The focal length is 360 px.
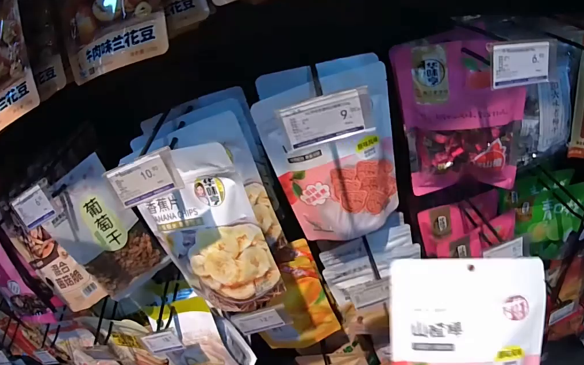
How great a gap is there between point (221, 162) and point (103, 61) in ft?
0.541

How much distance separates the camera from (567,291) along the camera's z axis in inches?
32.18

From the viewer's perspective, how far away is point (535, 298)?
0.285m

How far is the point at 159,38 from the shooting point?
0.987ft

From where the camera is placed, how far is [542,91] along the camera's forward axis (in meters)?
0.397

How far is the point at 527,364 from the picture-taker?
0.271 m

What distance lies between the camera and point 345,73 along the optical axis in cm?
42.3

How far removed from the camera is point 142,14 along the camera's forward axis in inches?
11.36

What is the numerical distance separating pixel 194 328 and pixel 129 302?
0.730 feet

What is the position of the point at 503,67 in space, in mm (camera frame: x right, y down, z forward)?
(179, -105, 258)

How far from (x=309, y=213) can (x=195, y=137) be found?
0.192m

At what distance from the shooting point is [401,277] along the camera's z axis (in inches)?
13.46

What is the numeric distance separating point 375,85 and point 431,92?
73mm

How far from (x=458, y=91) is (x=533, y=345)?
12.52 inches

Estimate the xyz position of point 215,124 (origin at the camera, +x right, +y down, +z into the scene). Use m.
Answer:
(-0.092, -0.068, 0.412)

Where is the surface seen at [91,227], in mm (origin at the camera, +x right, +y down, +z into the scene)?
(-285, 57, 433)

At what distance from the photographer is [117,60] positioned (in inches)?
11.87

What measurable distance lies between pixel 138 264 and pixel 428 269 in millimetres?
406
